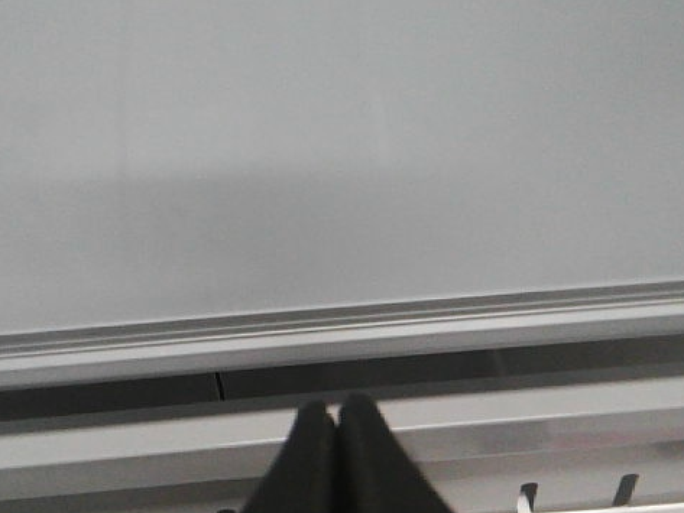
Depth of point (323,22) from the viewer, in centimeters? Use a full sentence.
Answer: The depth of point (323,22) is 17.7cm.
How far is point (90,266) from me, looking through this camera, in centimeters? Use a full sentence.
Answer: Seen from the camera, point (90,266) lies at a depth of 21.4cm.
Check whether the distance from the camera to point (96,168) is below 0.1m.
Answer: No
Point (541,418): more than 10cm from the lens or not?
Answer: Yes
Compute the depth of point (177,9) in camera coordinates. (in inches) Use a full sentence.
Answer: Measured from the camera, point (177,9) is 6.8in away.
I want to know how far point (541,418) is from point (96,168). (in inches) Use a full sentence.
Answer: The straight-line distance between point (541,418) and point (96,168) is 6.4in.
